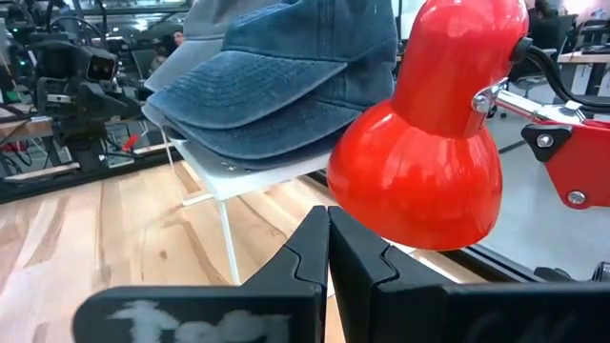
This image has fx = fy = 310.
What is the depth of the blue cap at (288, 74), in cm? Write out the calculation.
Physical span: about 17.3 cm
Edge pixels: (171, 118), (395, 34)
Span in the image = sqrt((395 - 171)^2 + (118 - 34)^2) = 239 px
Depth = focal length * physical span / span in the image = 310 * 17.3 / 239 = 22.4 cm
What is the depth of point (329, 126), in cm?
24.3
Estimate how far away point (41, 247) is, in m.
0.443
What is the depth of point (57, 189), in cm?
63.8
